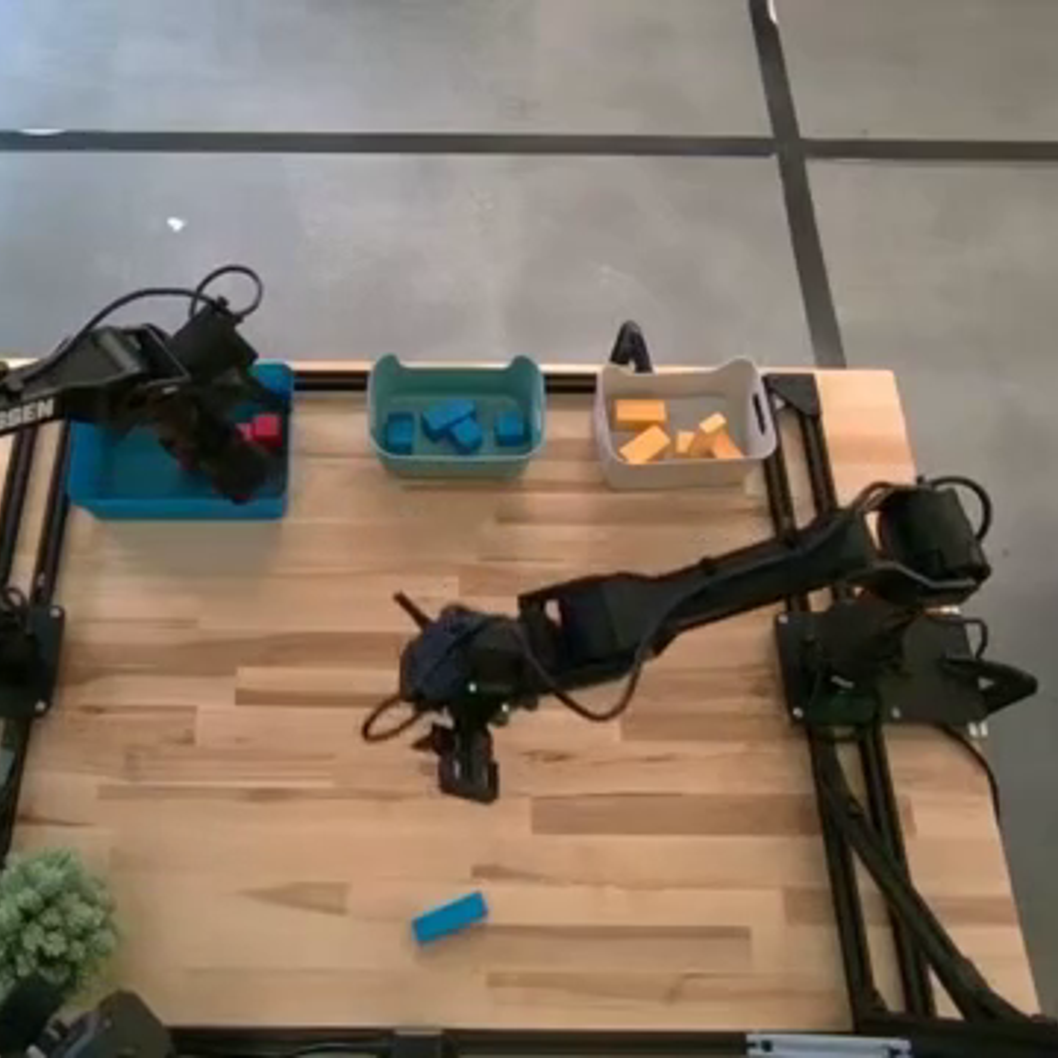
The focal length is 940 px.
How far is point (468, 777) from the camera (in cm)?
78.4
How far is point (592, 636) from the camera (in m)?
0.704
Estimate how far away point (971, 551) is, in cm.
66.2
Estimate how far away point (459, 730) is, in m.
0.820
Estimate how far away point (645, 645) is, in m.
0.700
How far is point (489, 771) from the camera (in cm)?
80.0
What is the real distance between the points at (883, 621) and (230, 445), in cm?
63.4
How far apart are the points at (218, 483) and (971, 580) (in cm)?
66.1
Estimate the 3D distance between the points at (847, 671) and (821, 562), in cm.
29.6
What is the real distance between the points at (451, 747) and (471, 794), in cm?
4.2
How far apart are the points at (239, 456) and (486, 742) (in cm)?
37.3
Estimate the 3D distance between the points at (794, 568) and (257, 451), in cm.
52.4
